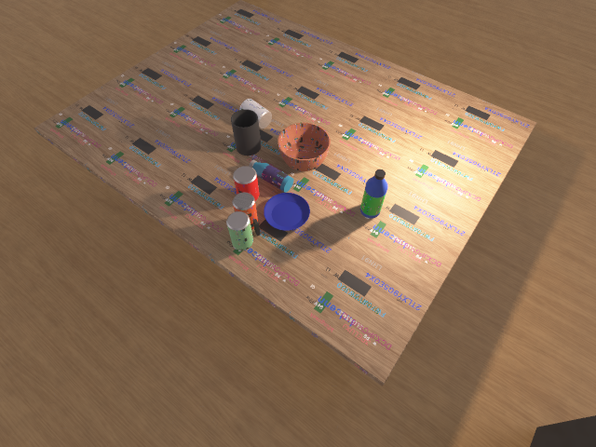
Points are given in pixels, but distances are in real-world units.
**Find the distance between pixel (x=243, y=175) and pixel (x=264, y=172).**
10.7 cm

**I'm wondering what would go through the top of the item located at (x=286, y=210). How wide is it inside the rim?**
14.6 cm

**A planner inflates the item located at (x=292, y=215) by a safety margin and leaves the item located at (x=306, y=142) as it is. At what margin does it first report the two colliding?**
10.4 cm

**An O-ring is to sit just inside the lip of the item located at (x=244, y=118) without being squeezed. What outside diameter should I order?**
8.7 cm

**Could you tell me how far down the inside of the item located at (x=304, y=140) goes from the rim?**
7.5 cm

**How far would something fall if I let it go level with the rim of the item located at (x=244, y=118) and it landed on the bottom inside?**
12.9 cm

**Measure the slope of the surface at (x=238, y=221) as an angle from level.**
0 degrees

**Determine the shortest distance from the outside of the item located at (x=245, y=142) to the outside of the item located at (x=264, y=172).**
5.7 cm

